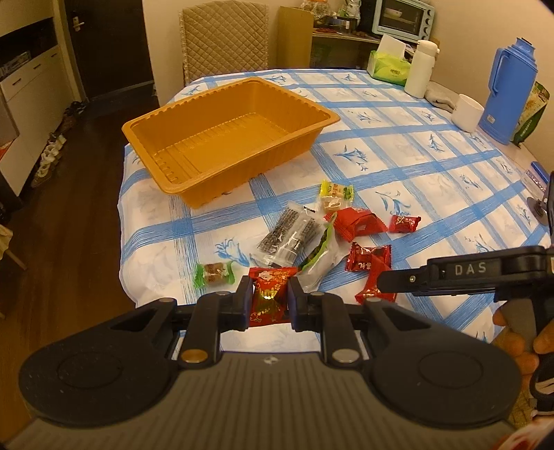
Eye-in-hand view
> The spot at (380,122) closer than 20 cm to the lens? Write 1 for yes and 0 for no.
0
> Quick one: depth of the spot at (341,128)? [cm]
45.6 cm
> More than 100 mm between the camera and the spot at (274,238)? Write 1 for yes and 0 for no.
1
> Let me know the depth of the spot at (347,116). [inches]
19.4 in
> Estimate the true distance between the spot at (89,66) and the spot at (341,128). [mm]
3161 mm
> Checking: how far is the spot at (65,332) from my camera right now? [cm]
81.4 cm
